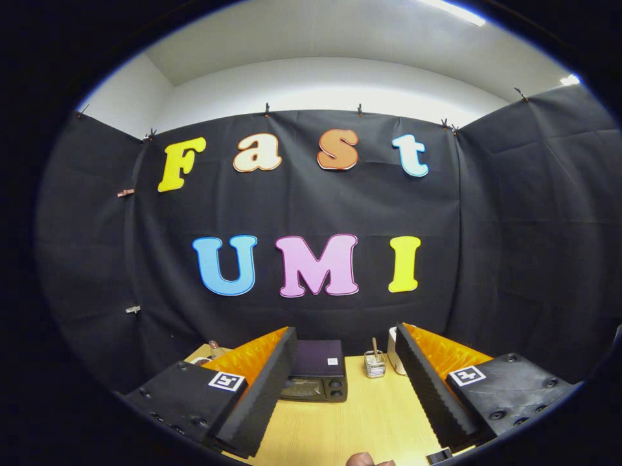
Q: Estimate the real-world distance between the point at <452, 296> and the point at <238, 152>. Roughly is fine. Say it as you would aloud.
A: one thousand four hundred sixty-seven millimetres
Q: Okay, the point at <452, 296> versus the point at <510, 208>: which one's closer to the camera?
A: the point at <510, 208>
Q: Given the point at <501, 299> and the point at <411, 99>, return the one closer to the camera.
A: the point at <501, 299>
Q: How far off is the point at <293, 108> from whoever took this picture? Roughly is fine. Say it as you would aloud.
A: nine hundred seventy-seven millimetres
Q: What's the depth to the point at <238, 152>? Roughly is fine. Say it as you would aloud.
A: nine hundred twenty-nine millimetres
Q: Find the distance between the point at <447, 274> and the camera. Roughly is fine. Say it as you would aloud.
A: nine hundred thirty-five millimetres
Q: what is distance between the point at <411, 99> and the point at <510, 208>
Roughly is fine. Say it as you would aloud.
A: one thousand twenty-six millimetres
